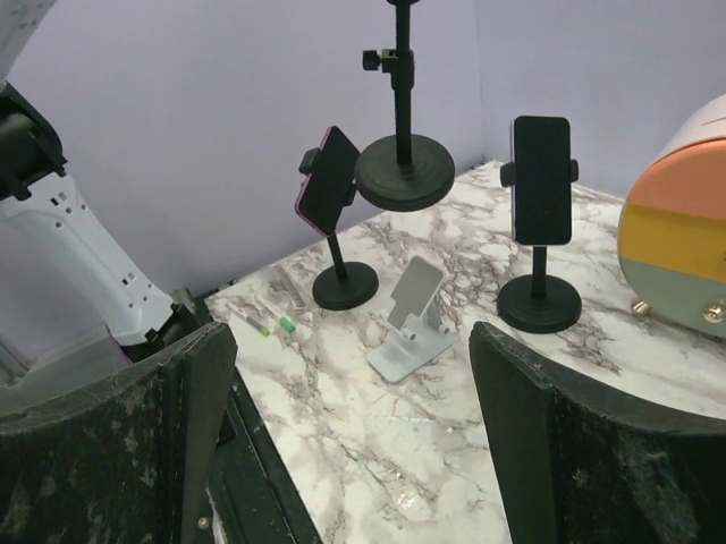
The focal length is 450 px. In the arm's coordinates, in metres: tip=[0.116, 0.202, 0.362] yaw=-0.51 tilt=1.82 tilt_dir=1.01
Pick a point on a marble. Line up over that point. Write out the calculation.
Marble: at (389, 461)
Where the gripper would land: below the picture
Gap right in the picture ≈ -0.033 m
Gap up in the picture ≈ 0.169 m
Picture right, in the arm's axes = (cos(yaw), sin(yaw)) = (cos(-0.51), sin(-0.51)) = (0.873, -0.488)
Picture up, in the arm's axes = (-sin(yaw), cos(yaw)) = (0.488, 0.873)
Move = gap right * picture right + gap up * picture up = -0.033 * (0.873, -0.488) + 0.169 * (0.488, 0.873) = (0.054, 0.164) m
Goal = tip + move = (0.116, 0.202) + (0.054, 0.164) = (0.170, 0.366) m
Length of the move = sqrt(0.054^2 + 0.164^2) = 0.173 m
Lined up before moving (within 0.02 m)? 0.173 >= 0.02, so no
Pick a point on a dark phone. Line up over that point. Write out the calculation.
Dark phone: at (540, 138)
Where the gripper would land: below the picture
Gap right in the picture ≈ 0.187 m
Gap up in the picture ≈ 0.380 m
Picture right, in the arm's axes = (cos(yaw), sin(yaw)) = (cos(-0.51), sin(-0.51)) = (0.873, -0.488)
Picture up, in the arm's axes = (-sin(yaw), cos(yaw)) = (0.488, 0.873)
Move = gap right * picture right + gap up * picture up = 0.187 * (0.873, -0.488) + 0.380 * (0.488, 0.873) = (0.349, 0.240) m
Goal = tip + move = (0.116, 0.202) + (0.349, 0.240) = (0.465, 0.442) m
Length of the move = sqrt(0.349^2 + 0.240^2) = 0.424 m
Lined up before moving (within 0.02 m)? 0.424 >= 0.02, so no
